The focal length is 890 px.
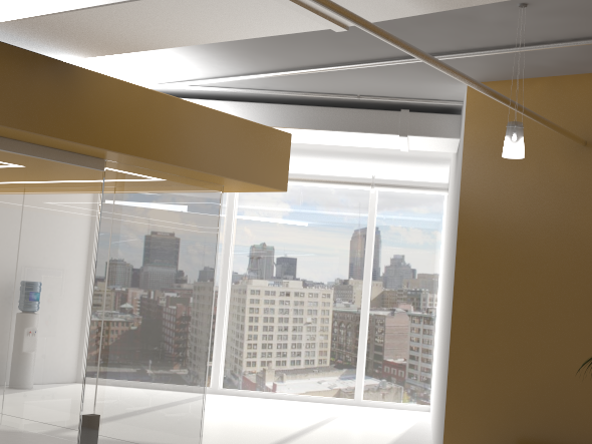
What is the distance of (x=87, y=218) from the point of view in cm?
897

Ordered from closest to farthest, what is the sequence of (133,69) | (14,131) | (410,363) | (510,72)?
(14,131) → (510,72) → (133,69) → (410,363)

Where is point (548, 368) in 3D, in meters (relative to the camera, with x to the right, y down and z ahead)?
(2.50, 1.45, 8.65)

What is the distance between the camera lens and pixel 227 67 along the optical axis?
9.88 metres

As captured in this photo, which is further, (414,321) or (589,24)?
(414,321)

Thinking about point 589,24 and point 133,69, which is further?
point 133,69

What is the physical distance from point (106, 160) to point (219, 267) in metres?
9.02

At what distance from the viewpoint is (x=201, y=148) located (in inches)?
373

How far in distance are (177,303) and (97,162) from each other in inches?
72.4

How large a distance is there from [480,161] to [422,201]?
8.23 m

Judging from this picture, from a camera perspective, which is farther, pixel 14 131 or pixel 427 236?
pixel 427 236

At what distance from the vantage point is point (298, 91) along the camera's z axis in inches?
422

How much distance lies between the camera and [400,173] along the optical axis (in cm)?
1667

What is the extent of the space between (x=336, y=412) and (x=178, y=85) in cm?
775

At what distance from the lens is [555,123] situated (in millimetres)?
8044

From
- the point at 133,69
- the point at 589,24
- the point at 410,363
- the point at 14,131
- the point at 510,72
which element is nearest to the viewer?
the point at 589,24

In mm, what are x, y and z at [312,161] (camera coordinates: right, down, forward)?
(305, -1087, 16133)

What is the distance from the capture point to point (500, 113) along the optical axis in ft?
30.5

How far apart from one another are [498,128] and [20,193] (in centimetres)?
480

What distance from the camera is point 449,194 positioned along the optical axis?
1426 cm

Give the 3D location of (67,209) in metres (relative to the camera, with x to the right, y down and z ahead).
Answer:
(-2.19, -0.11, 8.78)

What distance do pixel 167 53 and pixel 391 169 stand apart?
7.48 meters

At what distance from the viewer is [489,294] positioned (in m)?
9.13
